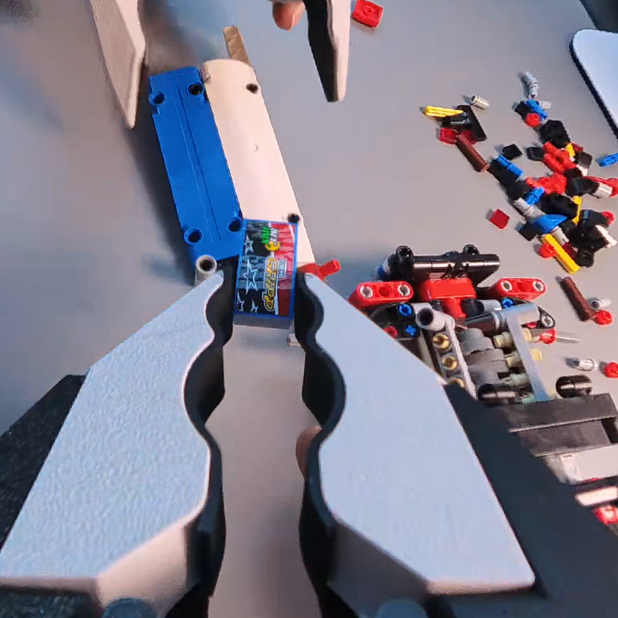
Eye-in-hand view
Input: How far apart are the spot at pixel (135,168) and the white-and-blue panel at (217,162) in real space, point to point?
Output: 36 millimeters
Input: How far is the truck model at (470,329) located from the loose bricks at (545,187)?
Output: 144 millimeters
Input: Checking: how far is the loose bricks at (545,187) from my camera right now?
Output: 299 millimeters
Input: Report the depth value at the spot at pixel (135,168).
Output: 216 millimeters
